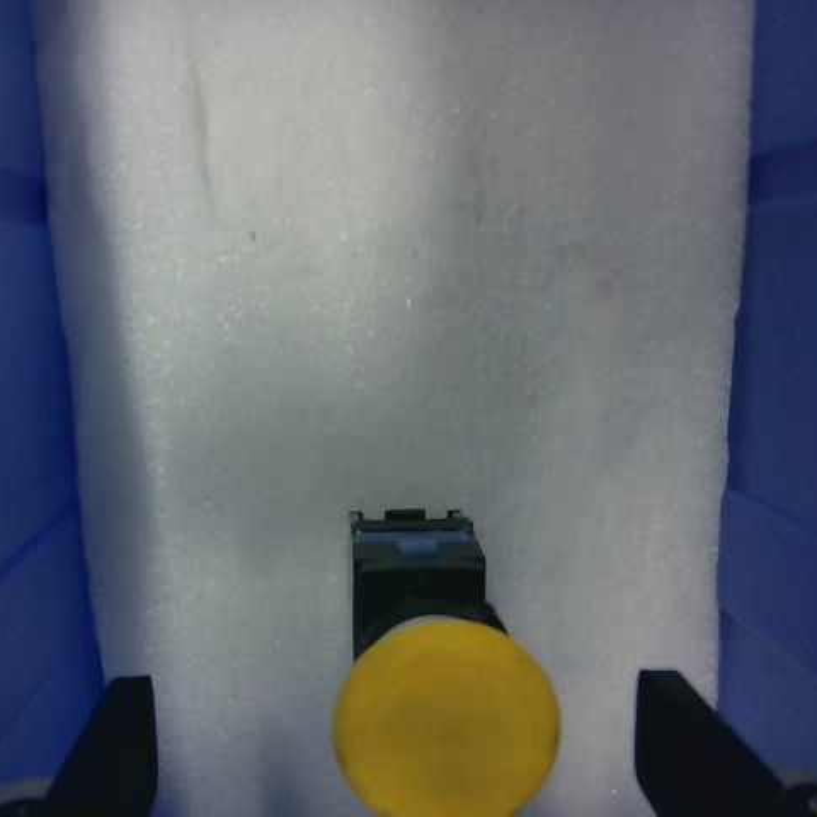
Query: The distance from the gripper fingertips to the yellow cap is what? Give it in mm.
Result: Around 31 mm to the yellow cap.
